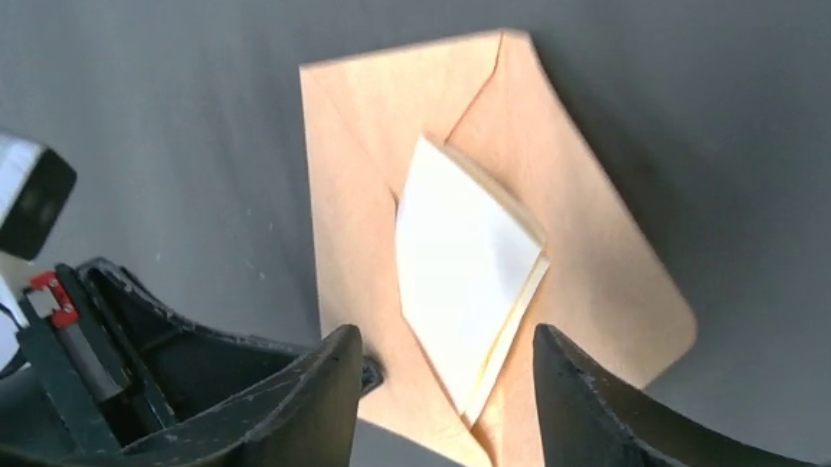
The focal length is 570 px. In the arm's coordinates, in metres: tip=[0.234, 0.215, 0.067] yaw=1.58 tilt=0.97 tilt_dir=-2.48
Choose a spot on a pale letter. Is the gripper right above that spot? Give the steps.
Pale letter: at (464, 264)
Going straight down, the gripper lands at: (561, 301)
Gap right in the picture ≈ -0.038 m
Gap up in the picture ≈ 0.009 m
Picture right, in the arm's axes = (cos(yaw), sin(yaw)) = (cos(1.58), sin(1.58)) = (-0.009, 1.000)
Picture up, in the arm's axes = (-sin(yaw), cos(yaw)) = (-1.000, -0.009)
Move = gap right × picture right + gap up × picture up = -0.038 × (-0.009, 1.000) + 0.009 × (-1.000, -0.009) = (-0.009, -0.038) m
Target = tip + move = (0.234, 0.215) + (-0.009, -0.038) = (0.225, 0.177) m
Length of the move = √((-0.009)² + (-0.038)²) = 0.039 m
Lined up (within 0.02 m)? 0.039 ≥ 0.02, so no
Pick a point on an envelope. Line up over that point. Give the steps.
Envelope: at (591, 228)
Going straight down, the gripper lands at: (561, 301)
Gap right in the picture ≈ 0.010 m
Gap up in the picture ≈ 0.026 m
Picture right, in the arm's axes = (cos(yaw), sin(yaw)) = (cos(1.58), sin(1.58)) = (-0.009, 1.000)
Picture up, in the arm's axes = (-sin(yaw), cos(yaw)) = (-1.000, -0.009)
Move = gap right × picture right + gap up × picture up = 0.010 × (-0.009, 1.000) + 0.026 × (-1.000, -0.009) = (-0.026, 0.010) m
Target = tip + move = (0.234, 0.215) + (-0.026, 0.010) = (0.208, 0.225) m
Length of the move = √((-0.026)² + 0.010²) = 0.028 m
Lined up already (within 0.02 m)? 0.028 ≥ 0.02, so no
